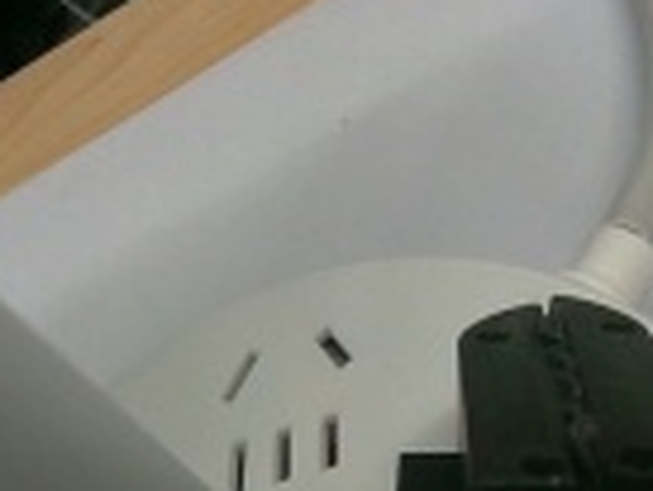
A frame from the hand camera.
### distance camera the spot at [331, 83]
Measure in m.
About 0.228m.

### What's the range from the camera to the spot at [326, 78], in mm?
About 229mm.

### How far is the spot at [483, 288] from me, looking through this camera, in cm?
About 13.1cm.

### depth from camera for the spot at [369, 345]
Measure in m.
About 0.134m.

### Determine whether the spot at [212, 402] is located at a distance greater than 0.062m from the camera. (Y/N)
Y.

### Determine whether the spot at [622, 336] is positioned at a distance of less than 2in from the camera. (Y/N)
N.

